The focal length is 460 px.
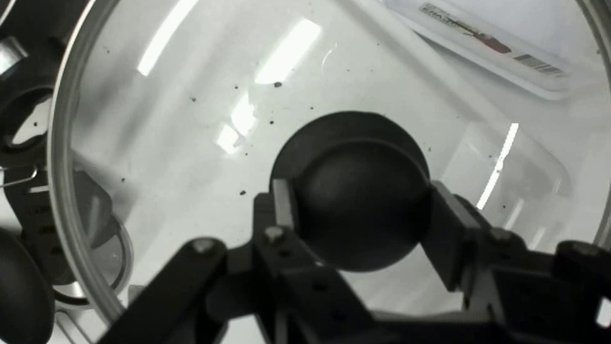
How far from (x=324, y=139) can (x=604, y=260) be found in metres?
0.08

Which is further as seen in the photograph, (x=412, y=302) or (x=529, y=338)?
(x=412, y=302)

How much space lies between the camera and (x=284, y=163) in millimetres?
168

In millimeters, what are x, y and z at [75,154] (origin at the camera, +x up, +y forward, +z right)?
(15, 373, -193)

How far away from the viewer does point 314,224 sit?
152 mm

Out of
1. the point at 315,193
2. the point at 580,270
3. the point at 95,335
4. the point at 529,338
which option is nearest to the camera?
the point at 529,338

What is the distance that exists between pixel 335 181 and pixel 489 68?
0.778 feet

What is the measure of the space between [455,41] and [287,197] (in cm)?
23.7

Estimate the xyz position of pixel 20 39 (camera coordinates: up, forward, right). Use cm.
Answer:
(8.1, 26.8, -17.5)

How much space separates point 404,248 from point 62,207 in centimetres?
14.3

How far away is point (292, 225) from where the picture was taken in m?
0.13

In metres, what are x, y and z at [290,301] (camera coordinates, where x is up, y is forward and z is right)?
(-0.028, 0.099, -0.003)

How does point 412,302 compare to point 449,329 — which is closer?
point 449,329

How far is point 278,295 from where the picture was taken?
0.10 metres

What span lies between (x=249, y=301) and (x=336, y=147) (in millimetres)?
58

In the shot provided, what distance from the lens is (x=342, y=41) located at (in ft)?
1.16

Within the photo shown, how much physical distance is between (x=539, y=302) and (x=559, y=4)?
11.63 inches

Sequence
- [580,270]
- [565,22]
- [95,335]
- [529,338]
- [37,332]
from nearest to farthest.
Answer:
[529,338] < [580,270] < [565,22] < [37,332] < [95,335]

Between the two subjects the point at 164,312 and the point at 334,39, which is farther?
the point at 334,39

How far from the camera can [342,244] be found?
0.15 m

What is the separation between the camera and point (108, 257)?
370mm

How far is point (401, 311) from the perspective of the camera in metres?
0.39

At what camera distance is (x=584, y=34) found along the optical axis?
0.33 metres
